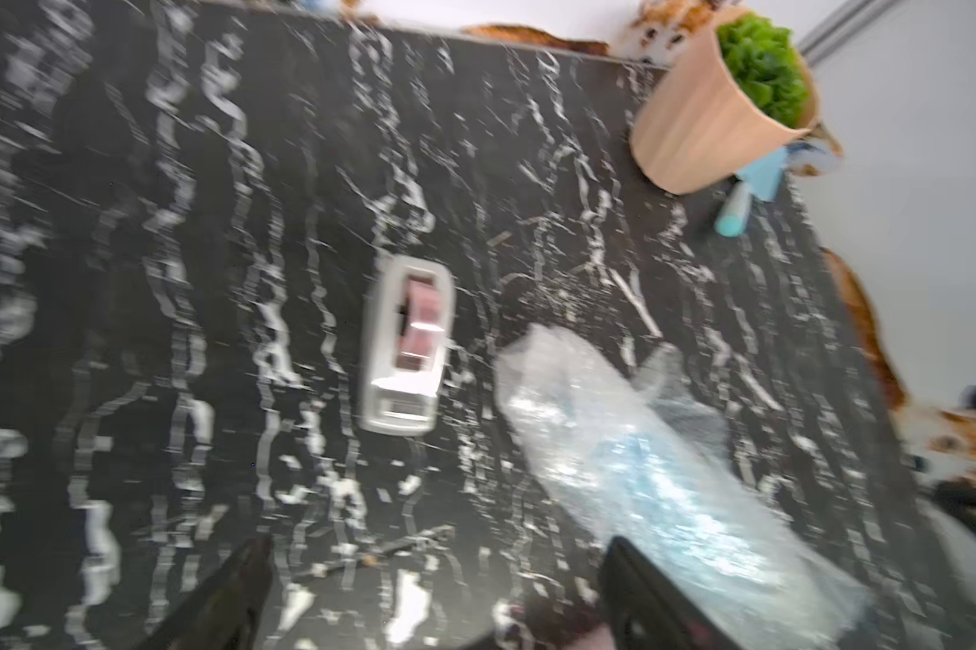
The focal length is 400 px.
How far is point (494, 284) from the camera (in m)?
0.367
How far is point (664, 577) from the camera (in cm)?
8.1
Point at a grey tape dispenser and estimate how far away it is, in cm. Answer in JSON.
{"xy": [410, 350], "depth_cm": 27.5}
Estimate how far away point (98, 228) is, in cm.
27.4
